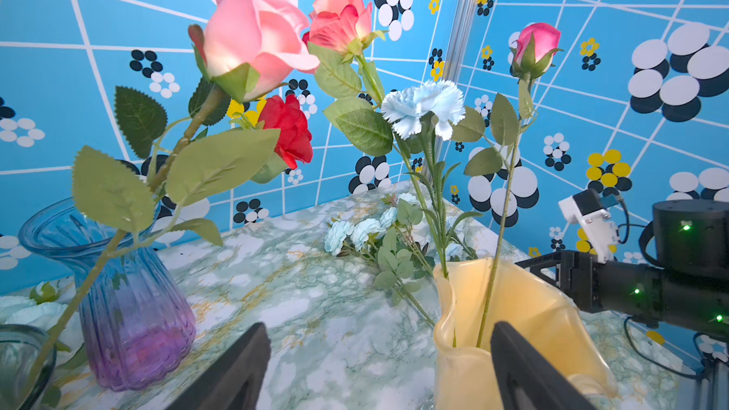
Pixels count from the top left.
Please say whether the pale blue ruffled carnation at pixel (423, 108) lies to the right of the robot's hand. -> yes
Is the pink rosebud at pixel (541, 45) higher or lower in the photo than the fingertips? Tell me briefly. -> In the photo, the pink rosebud at pixel (541, 45) appears higher than the fingertips.
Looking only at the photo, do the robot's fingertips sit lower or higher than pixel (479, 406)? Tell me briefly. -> In the photo, the robot's fingertips appear higher than pixel (479, 406).
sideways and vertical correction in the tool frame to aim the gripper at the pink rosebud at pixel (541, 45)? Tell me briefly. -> The gripper should go 0.195 metres right and 0.079 metres up.
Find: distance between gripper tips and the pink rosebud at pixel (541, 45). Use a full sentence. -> The distance from the fingertips to the pink rosebud at pixel (541, 45) is 0.358 metres.
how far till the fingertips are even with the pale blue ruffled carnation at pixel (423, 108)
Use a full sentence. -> Along the gripper's pointing direction, the pale blue ruffled carnation at pixel (423, 108) lies ahead of the fingertips by 0.163 metres.
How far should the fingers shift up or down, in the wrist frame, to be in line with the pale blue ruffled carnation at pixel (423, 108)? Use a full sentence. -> The vertical component of the pale blue ruffled carnation at pixel (423, 108)'s offset from the gripper axis, in the wrist image, is 0.039 metres up.
